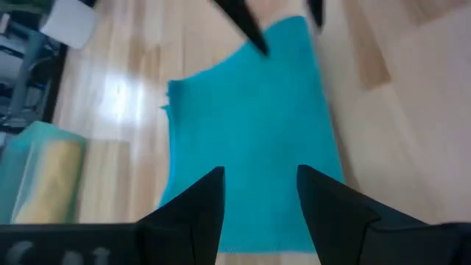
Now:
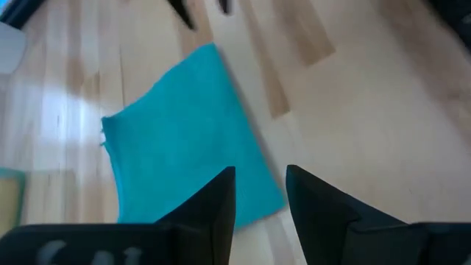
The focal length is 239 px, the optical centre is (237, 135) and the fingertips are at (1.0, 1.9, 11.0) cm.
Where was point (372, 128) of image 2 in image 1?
out of view
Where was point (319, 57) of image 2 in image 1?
[436, 15]
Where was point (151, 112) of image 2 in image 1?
[217, 84]
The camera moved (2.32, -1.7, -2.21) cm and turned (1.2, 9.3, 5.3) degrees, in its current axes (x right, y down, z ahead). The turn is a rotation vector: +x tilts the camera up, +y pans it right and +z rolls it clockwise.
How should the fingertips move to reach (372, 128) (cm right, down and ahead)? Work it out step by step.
Match in image 1: out of view, so can't triangulate
Estimated depth ~ 14.0 cm
Right of the camera = (x - centre x) * depth / focal length = (372 - 237) * 14.0 / 239 = 7.9 cm
Down from the camera = (y - centre y) * depth / focal length = (128 - 135) * 14.0 / 239 = -0.4 cm
Offset = (right, down, depth) - fingertips = (7.9, -0.4, 14.0) - (1.0, 1.9, 11.0) = (6.9, -2.3, 3.0) cm
Between the fingers? no
